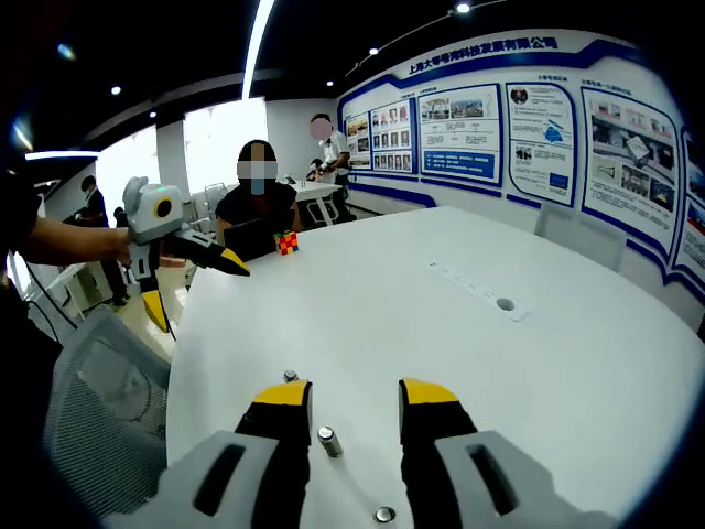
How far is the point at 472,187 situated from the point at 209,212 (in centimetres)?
427.7

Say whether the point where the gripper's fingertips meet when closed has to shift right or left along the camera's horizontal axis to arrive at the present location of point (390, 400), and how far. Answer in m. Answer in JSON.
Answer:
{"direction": "right", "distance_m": 0.036}

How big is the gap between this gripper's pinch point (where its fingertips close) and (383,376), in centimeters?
17.0

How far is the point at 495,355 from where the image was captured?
0.915 ft

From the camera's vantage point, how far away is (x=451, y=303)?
1.323 ft

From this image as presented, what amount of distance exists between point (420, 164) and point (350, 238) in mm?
2437

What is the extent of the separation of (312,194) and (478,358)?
6.890ft

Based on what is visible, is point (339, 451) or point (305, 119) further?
point (305, 119)

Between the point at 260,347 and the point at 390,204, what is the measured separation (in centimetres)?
344.7

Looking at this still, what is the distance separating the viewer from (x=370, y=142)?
3.423 meters

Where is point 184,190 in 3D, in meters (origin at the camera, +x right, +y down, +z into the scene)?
(-3.315, -1.591, 3.375)

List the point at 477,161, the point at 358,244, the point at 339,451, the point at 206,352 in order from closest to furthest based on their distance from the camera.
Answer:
the point at 339,451 → the point at 206,352 → the point at 358,244 → the point at 477,161

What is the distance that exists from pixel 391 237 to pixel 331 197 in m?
1.875

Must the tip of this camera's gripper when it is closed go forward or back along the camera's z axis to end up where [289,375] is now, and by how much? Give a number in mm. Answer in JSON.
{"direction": "forward", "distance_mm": 96}

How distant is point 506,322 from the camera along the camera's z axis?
0.336 meters

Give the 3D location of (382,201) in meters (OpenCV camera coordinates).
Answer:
(0.428, -1.165, 3.655)

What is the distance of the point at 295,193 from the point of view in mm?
1163

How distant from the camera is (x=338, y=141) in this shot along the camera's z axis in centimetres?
243.5

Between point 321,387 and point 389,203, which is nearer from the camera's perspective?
point 321,387

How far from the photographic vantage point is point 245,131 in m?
3.506

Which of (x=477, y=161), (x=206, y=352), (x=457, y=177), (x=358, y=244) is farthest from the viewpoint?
(x=457, y=177)

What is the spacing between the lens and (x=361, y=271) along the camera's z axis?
537 millimetres

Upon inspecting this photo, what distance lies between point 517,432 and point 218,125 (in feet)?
16.725

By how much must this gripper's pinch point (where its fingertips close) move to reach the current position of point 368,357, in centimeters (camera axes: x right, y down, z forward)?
(1.3, 5.7, 18.4)

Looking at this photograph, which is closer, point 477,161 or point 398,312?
point 398,312

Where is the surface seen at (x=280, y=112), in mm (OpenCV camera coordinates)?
(-1508, -3163, 3639)

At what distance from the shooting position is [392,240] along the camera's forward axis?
708 mm
